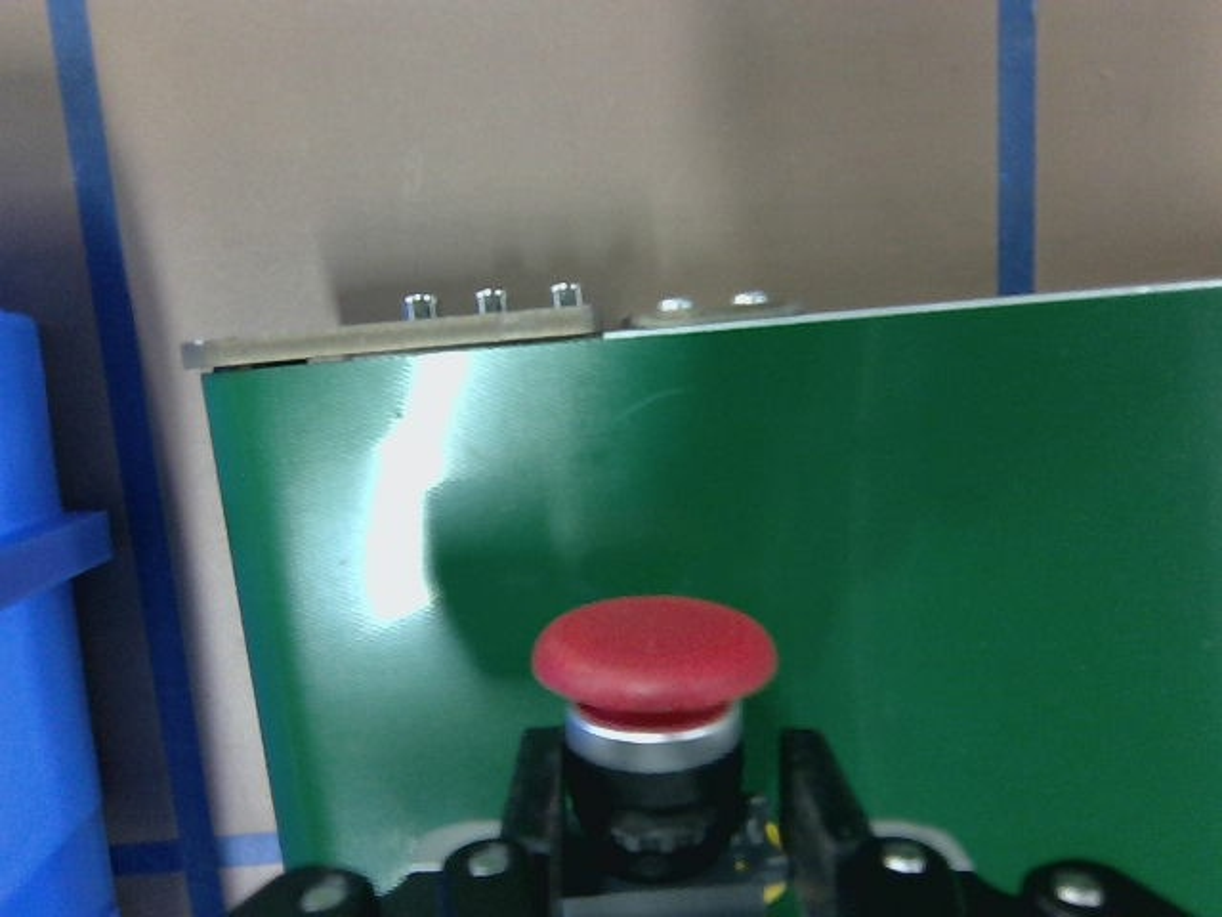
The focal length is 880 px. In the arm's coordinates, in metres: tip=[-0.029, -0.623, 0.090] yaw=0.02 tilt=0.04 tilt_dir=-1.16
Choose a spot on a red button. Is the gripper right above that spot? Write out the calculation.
Red button: pixel (659, 663)
Spot straight below the gripper: (684, 778)
Error right in the picture ≈ -0.005 m
Error up in the picture ≈ 0.027 m
Picture right, in the arm's axes = (cos(yaw), sin(yaw)) = (cos(0.02), sin(0.02)) = (1.000, 0.020)
Picture up, in the arm's axes = (-sin(yaw), cos(yaw)) = (-0.020, 1.000)
Move = error right * picture right + error up * picture up = -0.005 * (1.000, 0.020) + 0.027 * (-0.020, 1.000) = (-0.006, 0.027) m
Target = tip + move = (-0.029, -0.623) + (-0.006, 0.027) = (-0.035, -0.596) m
Distance to move = sqrt((-0.006)^2 + 0.027^2) = 0.028 m
Lined up (within 0.02 m)? 0.028 >= 0.02, so no
